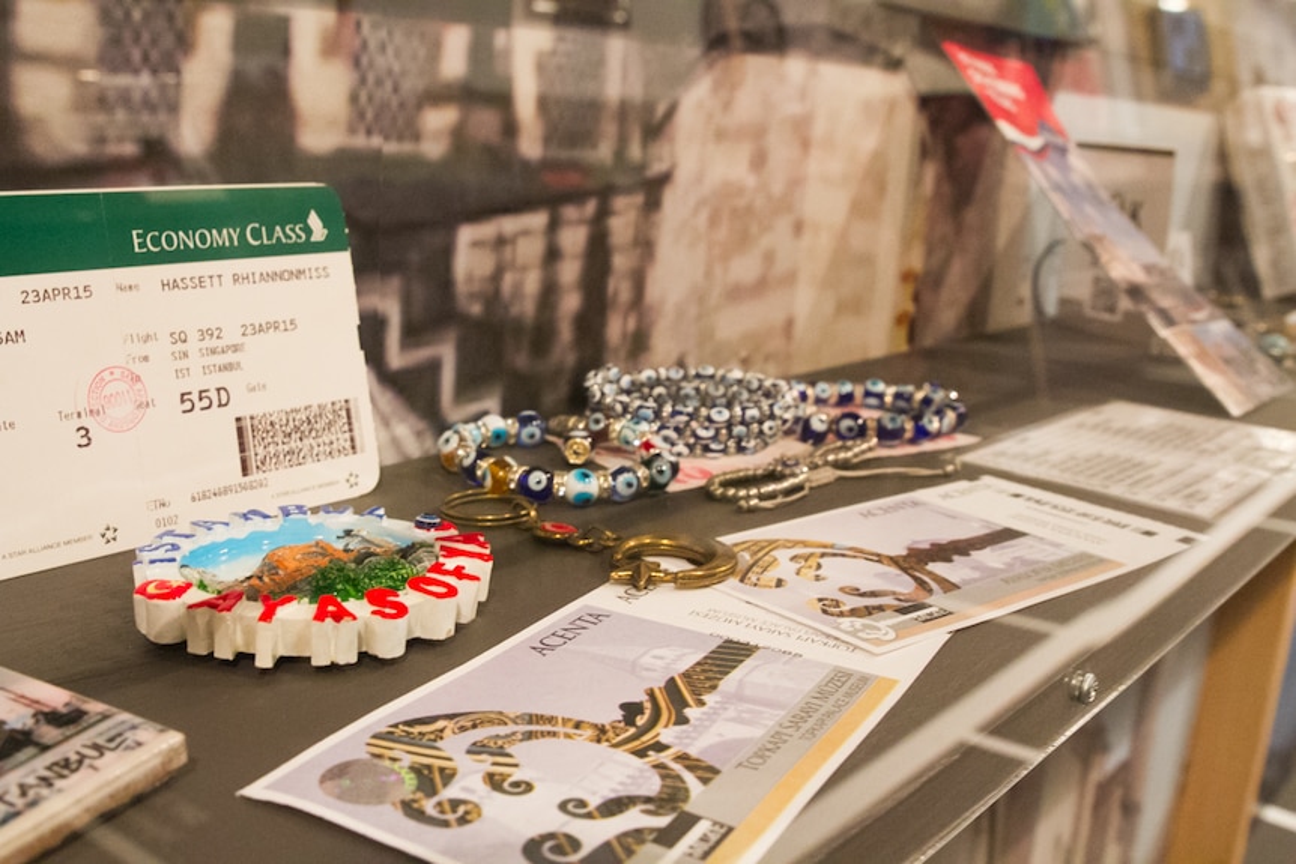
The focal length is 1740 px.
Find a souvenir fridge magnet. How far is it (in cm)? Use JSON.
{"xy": [307, 583], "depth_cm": 35.4}
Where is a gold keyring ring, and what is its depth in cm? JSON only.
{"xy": [674, 546], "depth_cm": 40.3}
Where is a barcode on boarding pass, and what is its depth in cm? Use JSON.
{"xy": [296, 436], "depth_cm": 42.2}
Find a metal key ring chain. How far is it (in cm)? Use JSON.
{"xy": [600, 540], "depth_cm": 41.2}
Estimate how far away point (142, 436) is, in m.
0.393
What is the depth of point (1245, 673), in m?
0.535
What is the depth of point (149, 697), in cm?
33.5
